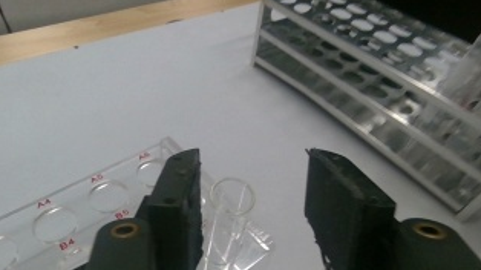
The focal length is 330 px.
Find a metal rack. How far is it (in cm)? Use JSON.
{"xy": [363, 59], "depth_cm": 25.6}
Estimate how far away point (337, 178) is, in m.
0.088
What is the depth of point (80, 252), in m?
0.129
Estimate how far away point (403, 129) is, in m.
0.251
